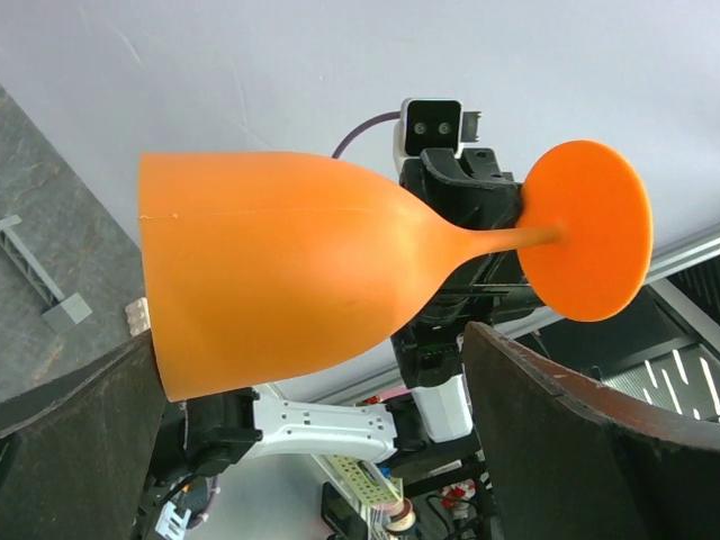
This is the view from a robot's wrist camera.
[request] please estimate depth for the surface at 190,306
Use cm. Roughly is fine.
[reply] 12
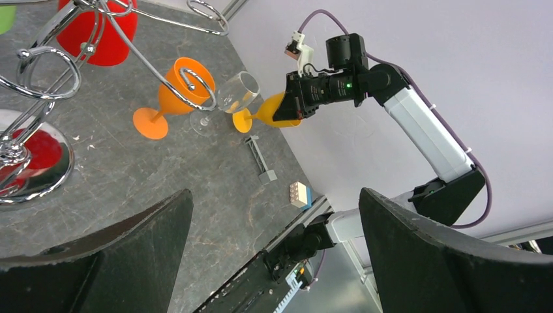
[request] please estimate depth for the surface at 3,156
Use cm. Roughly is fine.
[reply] 36
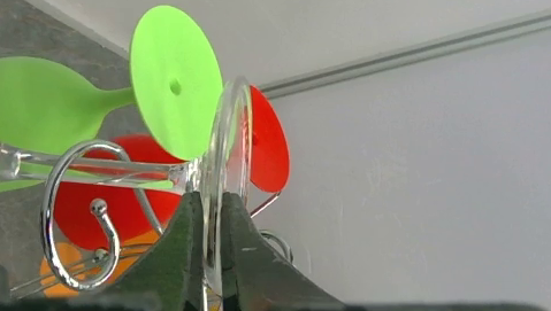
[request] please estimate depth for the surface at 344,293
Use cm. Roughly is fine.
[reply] 96
